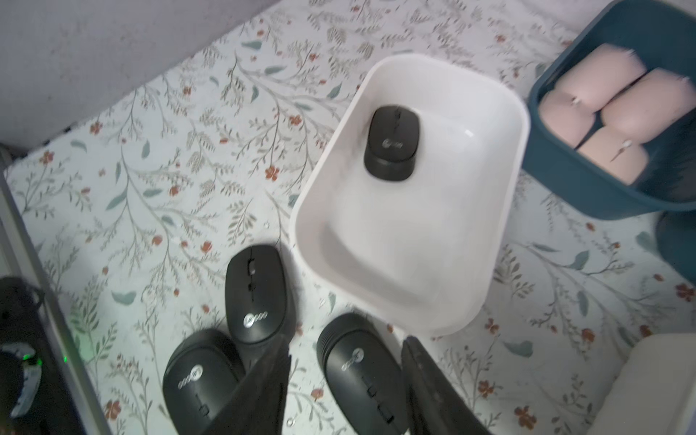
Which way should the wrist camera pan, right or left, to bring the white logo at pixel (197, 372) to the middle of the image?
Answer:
left
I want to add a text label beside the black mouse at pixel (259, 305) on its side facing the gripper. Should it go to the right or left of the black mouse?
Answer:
right
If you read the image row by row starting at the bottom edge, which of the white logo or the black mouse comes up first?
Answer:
the white logo
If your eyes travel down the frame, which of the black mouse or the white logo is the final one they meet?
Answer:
the white logo
